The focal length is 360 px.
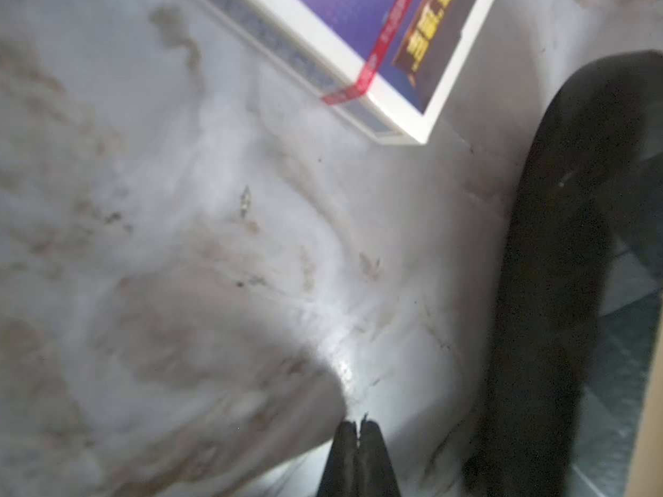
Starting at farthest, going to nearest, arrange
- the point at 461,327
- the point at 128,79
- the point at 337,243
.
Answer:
the point at 461,327, the point at 337,243, the point at 128,79

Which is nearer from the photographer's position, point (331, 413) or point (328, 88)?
point (328, 88)

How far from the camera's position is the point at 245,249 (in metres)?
0.074

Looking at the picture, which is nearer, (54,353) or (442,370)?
(54,353)

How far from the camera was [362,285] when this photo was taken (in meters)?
0.087

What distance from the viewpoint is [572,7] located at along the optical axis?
9.6cm

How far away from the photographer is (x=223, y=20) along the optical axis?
63 millimetres

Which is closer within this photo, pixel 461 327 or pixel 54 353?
pixel 54 353

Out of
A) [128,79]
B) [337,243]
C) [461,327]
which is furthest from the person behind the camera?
[461,327]

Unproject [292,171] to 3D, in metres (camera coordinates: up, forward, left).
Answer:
(0.015, 0.074, 0.008)

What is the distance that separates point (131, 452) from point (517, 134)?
0.382 feet

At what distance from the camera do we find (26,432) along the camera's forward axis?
66 millimetres

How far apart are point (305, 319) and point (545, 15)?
101 mm

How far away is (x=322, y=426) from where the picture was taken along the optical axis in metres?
0.092

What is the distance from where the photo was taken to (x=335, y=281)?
0.276 ft

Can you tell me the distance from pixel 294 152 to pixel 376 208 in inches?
0.92

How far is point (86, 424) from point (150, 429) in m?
0.011

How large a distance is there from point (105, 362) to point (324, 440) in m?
0.053

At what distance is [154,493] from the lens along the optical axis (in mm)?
78

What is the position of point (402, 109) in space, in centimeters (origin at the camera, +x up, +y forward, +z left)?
(2.4, 6.4, -1.3)

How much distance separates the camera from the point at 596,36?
0.103 meters

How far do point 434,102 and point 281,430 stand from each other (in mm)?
76

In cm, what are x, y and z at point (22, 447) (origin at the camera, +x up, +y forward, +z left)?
(-3.1, 6.6, 5.2)
